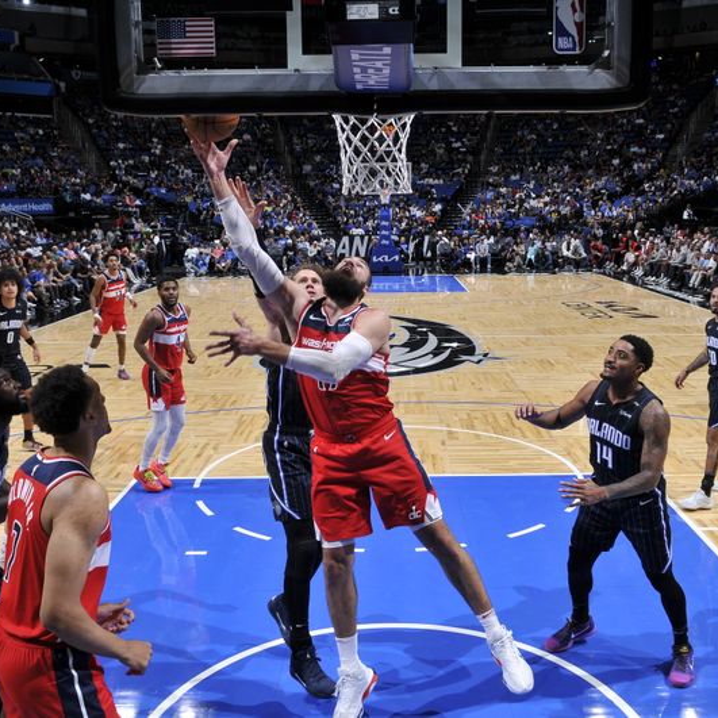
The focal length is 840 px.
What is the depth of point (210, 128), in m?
4.54
